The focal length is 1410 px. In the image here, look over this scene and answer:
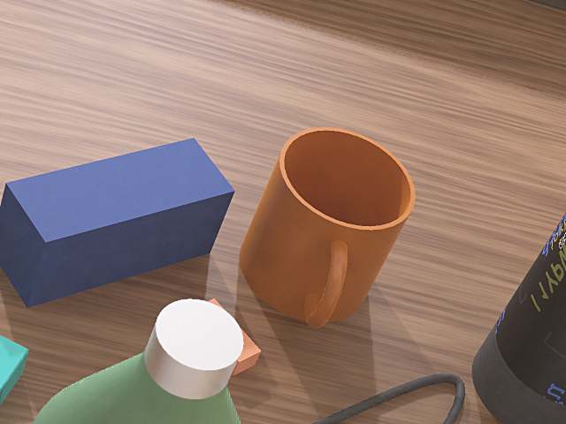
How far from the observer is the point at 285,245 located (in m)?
0.886

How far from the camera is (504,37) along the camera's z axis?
4.032ft

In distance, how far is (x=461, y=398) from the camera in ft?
2.969

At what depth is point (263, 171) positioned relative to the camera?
3.310 feet

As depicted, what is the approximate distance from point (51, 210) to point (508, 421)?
321 mm

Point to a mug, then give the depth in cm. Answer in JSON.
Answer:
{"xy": [317, 243], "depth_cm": 87.2}

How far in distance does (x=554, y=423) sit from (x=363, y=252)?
0.165 m

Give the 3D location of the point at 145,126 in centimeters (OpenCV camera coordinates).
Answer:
(-9.8, -6.1, 100.4)

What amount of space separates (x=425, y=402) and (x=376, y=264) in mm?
94

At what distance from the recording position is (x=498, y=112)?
3.766 feet

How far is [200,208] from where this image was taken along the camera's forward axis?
0.887 metres

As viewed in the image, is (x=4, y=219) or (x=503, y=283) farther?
(x=503, y=283)

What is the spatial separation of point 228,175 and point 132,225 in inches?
6.01

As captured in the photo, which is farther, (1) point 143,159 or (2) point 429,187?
(2) point 429,187

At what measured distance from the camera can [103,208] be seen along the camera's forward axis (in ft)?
2.788

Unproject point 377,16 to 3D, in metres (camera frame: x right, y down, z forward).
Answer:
(0.080, -0.166, 1.191)

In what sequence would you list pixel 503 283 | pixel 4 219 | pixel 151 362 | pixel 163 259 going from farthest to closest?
pixel 503 283 → pixel 163 259 → pixel 4 219 → pixel 151 362

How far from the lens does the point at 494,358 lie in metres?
0.903
